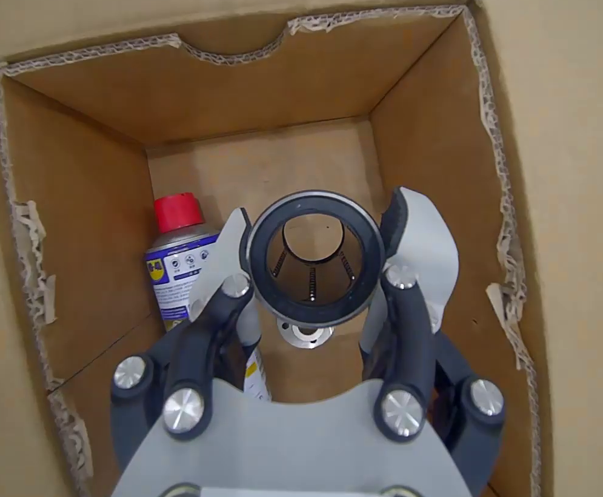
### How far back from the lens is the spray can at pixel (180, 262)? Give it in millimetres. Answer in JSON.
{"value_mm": 214}

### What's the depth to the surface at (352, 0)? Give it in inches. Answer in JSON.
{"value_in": 4.5}

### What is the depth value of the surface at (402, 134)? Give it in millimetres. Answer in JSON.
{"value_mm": 214}

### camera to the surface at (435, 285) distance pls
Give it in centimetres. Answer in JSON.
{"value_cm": 8.7}

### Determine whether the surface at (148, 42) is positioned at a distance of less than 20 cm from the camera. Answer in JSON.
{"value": true}

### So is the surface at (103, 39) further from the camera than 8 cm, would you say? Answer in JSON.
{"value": true}

